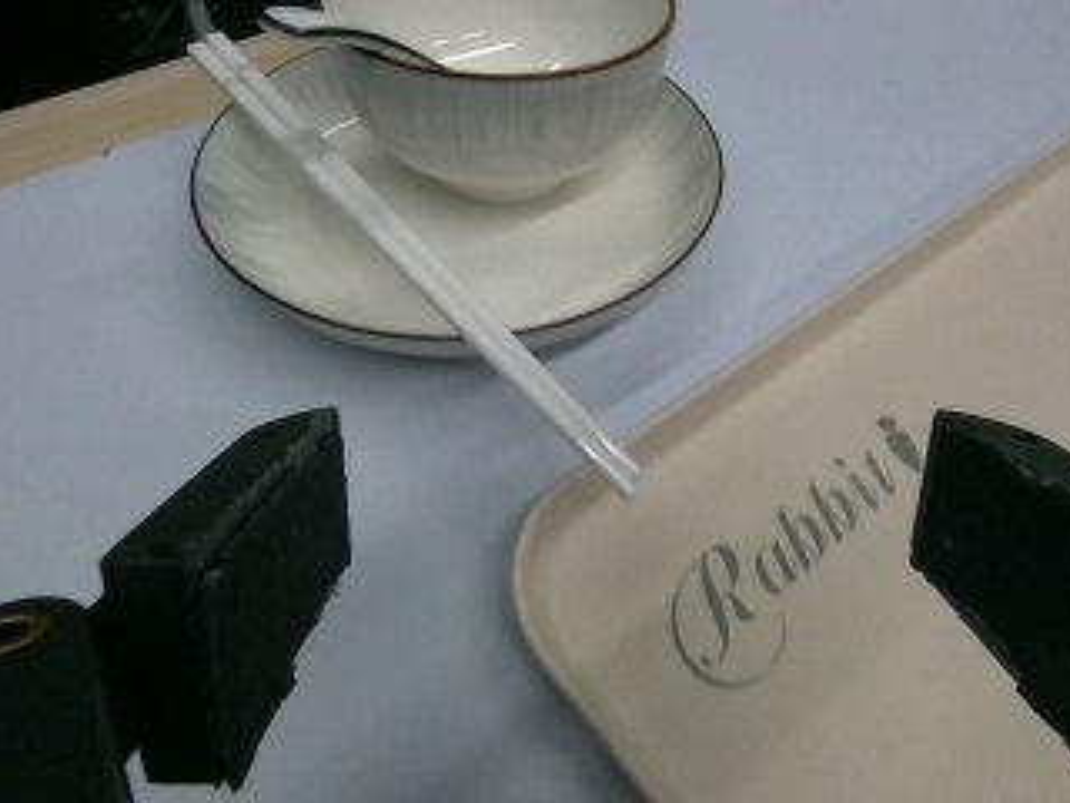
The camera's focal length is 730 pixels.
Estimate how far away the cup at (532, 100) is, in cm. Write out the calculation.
Physical span ≈ 9.2 cm
Edge pixels: (352, 100), (647, 100)
Apparent span = 647 - 352 = 295 px
Depth = focal length · physical span / apparent span = 730 · 9.2 / 295 = 22.8 cm
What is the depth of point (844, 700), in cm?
17.6
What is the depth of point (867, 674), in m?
0.180
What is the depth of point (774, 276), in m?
0.267
